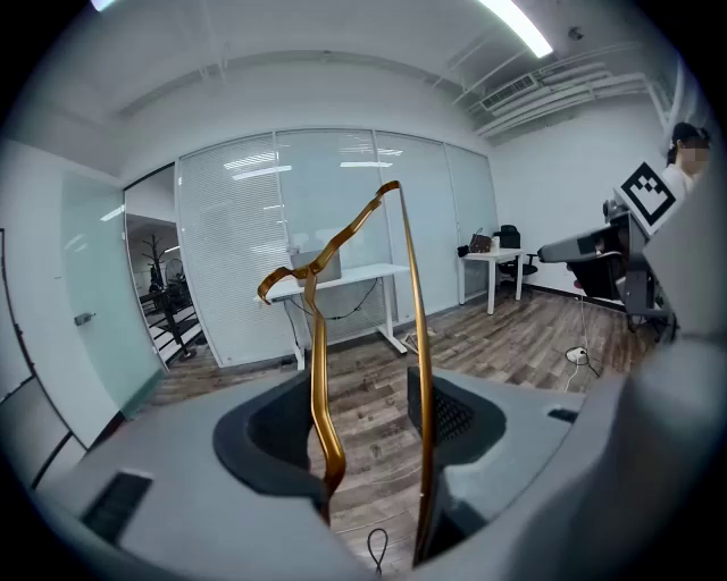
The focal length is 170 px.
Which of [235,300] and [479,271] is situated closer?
[235,300]

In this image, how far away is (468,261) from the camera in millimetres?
2323

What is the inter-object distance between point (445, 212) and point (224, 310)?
2.84 meters

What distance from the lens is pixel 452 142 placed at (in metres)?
1.90

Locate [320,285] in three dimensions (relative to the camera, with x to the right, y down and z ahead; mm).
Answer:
(-290, -15, 1166)

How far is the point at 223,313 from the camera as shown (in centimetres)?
144.6

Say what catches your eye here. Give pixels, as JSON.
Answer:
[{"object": "hanger", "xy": [422, 339]}]

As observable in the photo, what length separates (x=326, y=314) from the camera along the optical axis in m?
1.80

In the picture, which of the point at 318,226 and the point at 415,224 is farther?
the point at 415,224

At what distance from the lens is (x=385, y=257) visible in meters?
1.89

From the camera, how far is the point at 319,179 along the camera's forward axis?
4.990 feet

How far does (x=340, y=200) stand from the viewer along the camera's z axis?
5.323ft

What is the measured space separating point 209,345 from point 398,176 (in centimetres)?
282.2

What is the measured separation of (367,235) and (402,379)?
1.41m

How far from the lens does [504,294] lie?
232.4cm

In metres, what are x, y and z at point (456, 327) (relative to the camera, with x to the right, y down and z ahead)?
(1.055, 0.452, 1.776)

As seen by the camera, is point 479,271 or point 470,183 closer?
point 470,183

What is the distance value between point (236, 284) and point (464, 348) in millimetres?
2239
